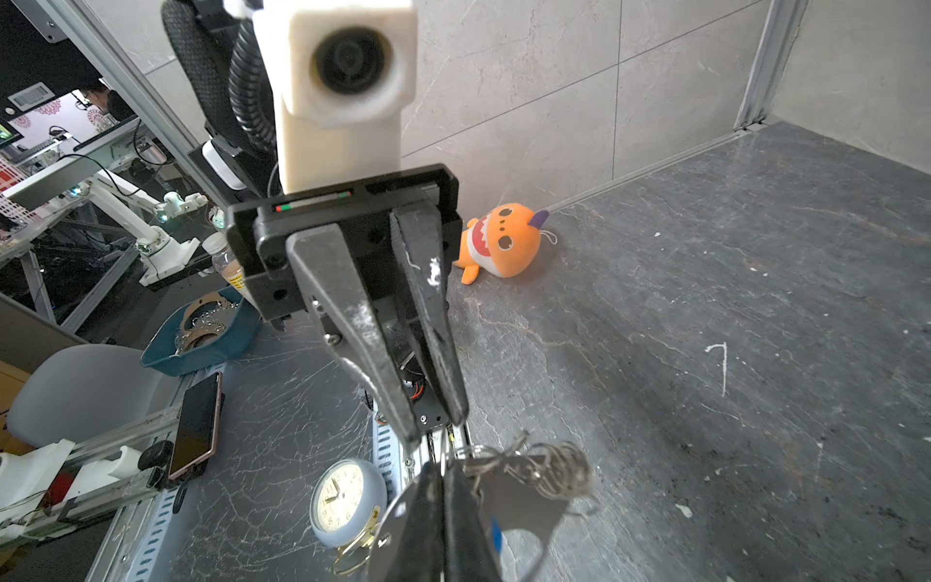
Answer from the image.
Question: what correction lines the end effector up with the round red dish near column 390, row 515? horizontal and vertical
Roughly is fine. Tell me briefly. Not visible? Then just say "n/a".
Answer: n/a

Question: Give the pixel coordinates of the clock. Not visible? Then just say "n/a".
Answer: column 345, row 500

